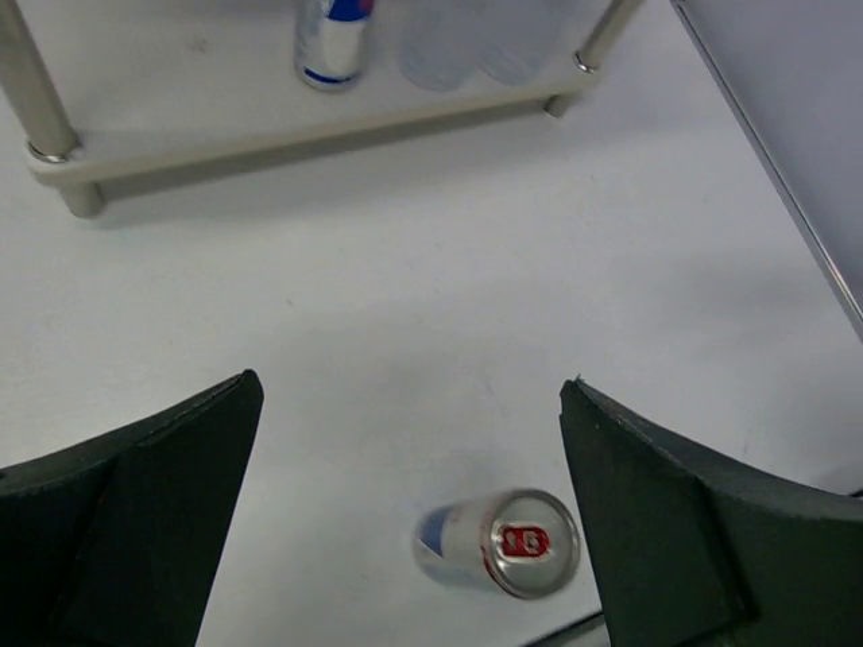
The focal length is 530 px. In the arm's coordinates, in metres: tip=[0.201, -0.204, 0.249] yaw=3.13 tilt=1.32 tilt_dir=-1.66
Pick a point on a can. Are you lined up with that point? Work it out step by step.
Can: at (510, 542)
Where the gripper would land if lowered vertically: (309, 490)
Error right in the image ≈ 0.083 m
Error up in the image ≈ -0.035 m
Image right, in the arm's axes = (cos(yaw), sin(yaw)) = (cos(3.13), sin(3.13)) = (-1.000, 0.012)
Image up, in the arm's axes = (-sin(yaw), cos(yaw)) = (-0.012, -1.000)
Move = error right × image right + error up × image up = 0.083 × (-1.000, 0.012) + (-0.035) × (-0.012, -1.000) = (-0.083, 0.036) m
Target = tip + move = (0.201, -0.204) + (-0.083, 0.036) = (0.118, -0.168) m
Length of the move = √((-0.083)² + 0.036²) = 0.090 m
Lined up (within 0.02 m)? 0.090 ≥ 0.02, so no
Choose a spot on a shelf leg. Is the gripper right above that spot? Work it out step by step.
Shelf leg: at (28, 86)
Where the gripper would land if lowered vertically: (309, 490)
Error right in the image ≈ -0.183 m
Error up in the image ≈ 0.183 m
Image right, in the arm's axes = (cos(yaw), sin(yaw)) = (cos(3.13), sin(3.13)) = (-1.000, 0.012)
Image up, in the arm's axes = (-sin(yaw), cos(yaw)) = (-0.012, -1.000)
Move = error right × image right + error up × image up = -0.183 × (-1.000, 0.012) + 0.183 × (-0.012, -1.000) = (0.181, -0.185) m
Target = tip + move = (0.201, -0.204) + (0.181, -0.185) = (0.382, -0.389) m
Length of the move = √(0.181² + (-0.185)²) = 0.259 m
Lined up (within 0.02 m)? 0.259 ≥ 0.02, so no
